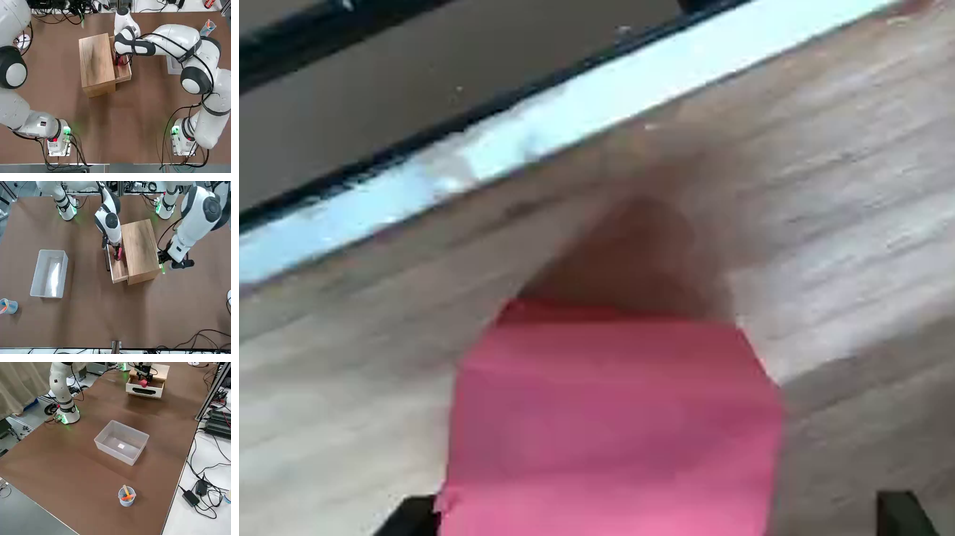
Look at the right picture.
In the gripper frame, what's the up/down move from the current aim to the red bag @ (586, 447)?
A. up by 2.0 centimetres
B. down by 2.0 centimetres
A
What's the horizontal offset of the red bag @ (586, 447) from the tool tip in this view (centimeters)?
left by 1.3 centimetres
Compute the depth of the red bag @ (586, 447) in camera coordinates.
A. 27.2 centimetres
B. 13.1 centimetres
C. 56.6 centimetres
B
